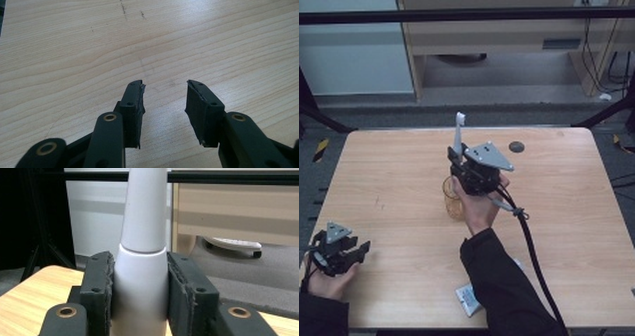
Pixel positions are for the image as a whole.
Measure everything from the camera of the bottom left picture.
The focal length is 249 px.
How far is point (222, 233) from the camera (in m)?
1.313
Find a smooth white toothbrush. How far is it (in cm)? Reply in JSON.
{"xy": [143, 235], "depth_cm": 8.4}
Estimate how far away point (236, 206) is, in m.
1.215
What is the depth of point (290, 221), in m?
1.134
